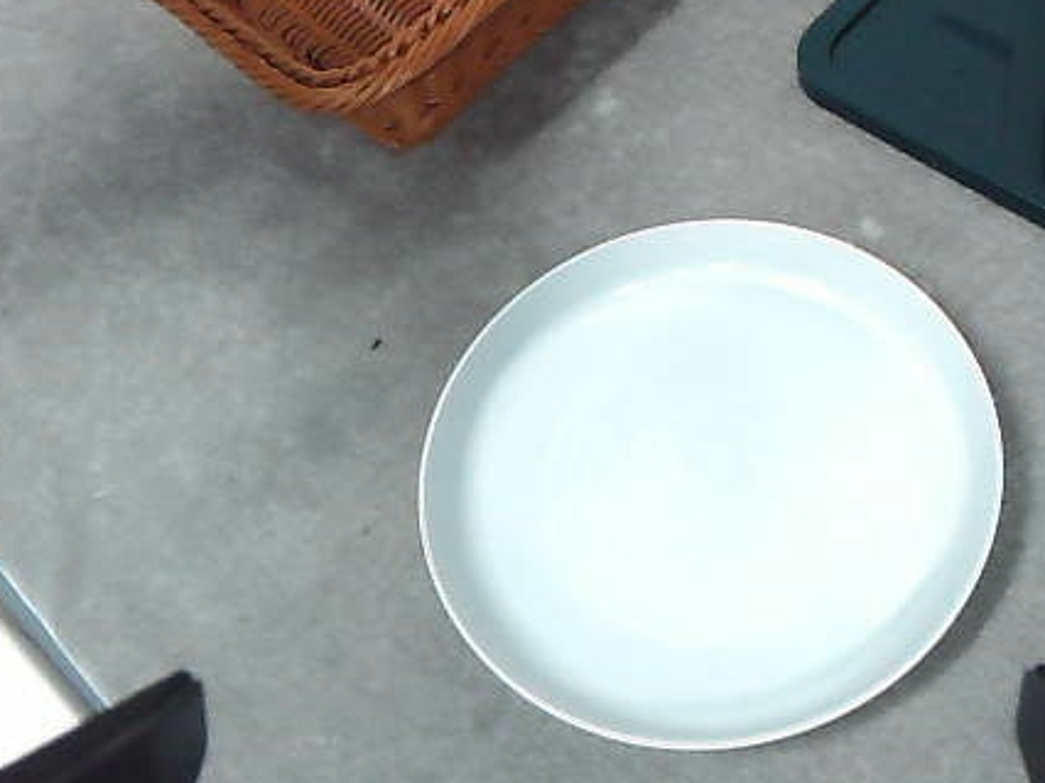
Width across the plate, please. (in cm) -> 18.4 centimetres
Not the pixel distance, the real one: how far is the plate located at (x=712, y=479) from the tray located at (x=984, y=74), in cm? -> 19.1 centimetres
